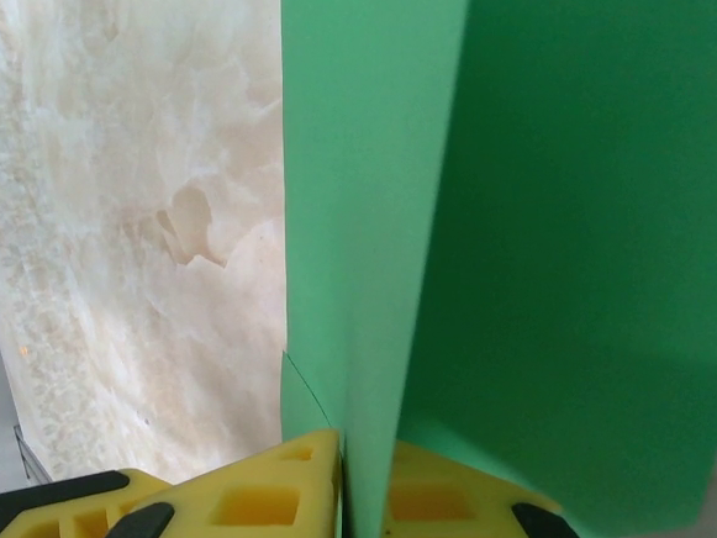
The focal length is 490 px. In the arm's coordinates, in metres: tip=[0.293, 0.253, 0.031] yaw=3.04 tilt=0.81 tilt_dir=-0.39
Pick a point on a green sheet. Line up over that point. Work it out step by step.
Green sheet: pixel (518, 132)
Spot straight below the gripper: (398, 418)
Error right in the image: about 0.022 m
Error up in the image: about 0.059 m
Image right, in the arm's axes = (cos(yaw), sin(yaw)) = (cos(3.04), sin(3.04)) = (-0.995, 0.101)
Image up, in the arm's axes = (-sin(yaw), cos(yaw)) = (-0.101, -0.995)
Move = error right * image right + error up * image up = 0.022 * (-0.995, 0.101) + 0.059 * (-0.101, -0.995) = (-0.028, -0.056) m
Target = tip + move = (0.293, 0.253) + (-0.028, -0.056) = (0.265, 0.197) m
Distance to move = sqrt((-0.028)^2 + (-0.056)^2) = 0.063 m
Lined up before the move (within 0.02 m)? 0.063 >= 0.02, so no
